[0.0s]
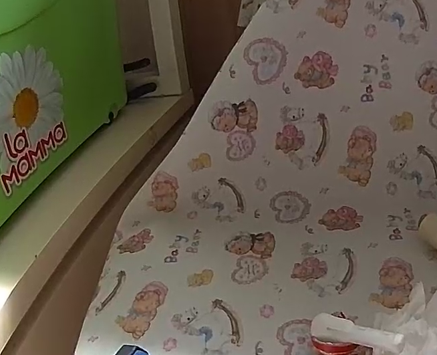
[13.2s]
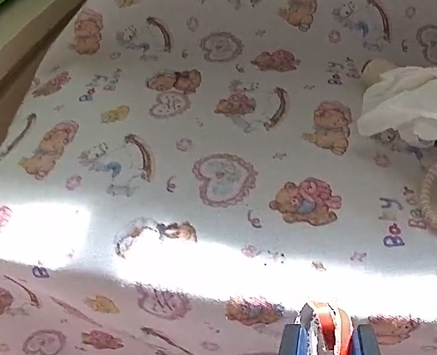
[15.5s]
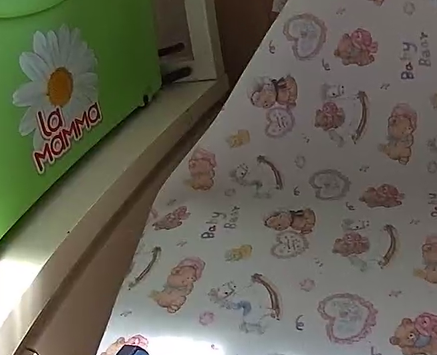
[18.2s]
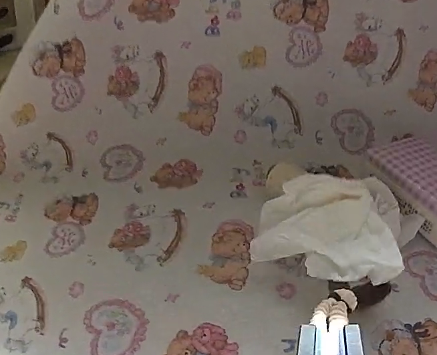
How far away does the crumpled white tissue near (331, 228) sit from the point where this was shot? Maybe 176 mm.
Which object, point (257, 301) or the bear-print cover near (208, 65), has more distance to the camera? The bear-print cover near (208, 65) lies farther out.
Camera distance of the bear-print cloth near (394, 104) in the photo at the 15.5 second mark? The camera is 302 mm from the bear-print cloth near (394, 104) in the photo at the 15.5 second mark.
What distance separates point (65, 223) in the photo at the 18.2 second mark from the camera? It's 242 mm away.
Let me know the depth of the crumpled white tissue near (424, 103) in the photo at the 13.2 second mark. The depth is 190 mm.
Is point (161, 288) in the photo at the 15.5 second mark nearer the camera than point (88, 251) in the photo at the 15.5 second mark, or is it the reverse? Point (161, 288) in the photo at the 15.5 second mark sits closer.
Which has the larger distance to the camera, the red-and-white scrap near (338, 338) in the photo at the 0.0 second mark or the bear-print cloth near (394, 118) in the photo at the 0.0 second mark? The bear-print cloth lies farther out.
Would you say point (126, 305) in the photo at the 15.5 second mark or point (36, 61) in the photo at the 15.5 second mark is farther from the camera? That's point (36, 61) in the photo at the 15.5 second mark.
